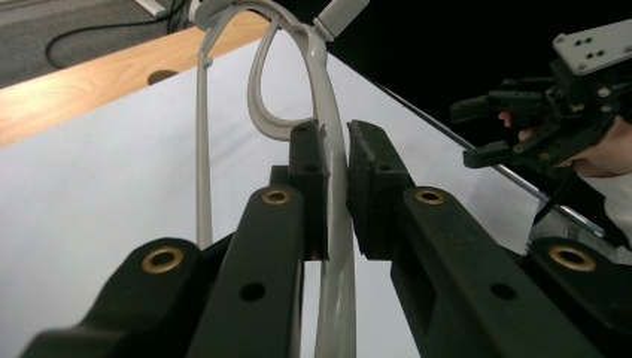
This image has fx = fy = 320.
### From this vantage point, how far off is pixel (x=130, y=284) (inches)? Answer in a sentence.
Pixel (x=130, y=284) is at a depth of 2 in.

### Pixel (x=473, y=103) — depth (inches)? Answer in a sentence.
The depth of pixel (x=473, y=103) is 15 in.

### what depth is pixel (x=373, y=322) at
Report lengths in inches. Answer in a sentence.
From the lens, pixel (x=373, y=322) is about 12 in away.

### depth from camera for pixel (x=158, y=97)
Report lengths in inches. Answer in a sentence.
The camera's distance to pixel (x=158, y=97) comes out to 16 in.

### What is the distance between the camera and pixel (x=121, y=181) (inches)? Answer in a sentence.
The range from the camera to pixel (x=121, y=181) is 13 in.

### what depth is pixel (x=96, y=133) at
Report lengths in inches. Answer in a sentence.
The picture puts pixel (x=96, y=133) at a depth of 14 in.

